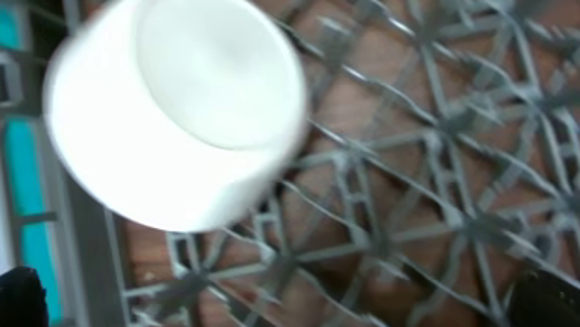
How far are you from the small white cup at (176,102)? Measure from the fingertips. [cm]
I estimate 10.9 cm.
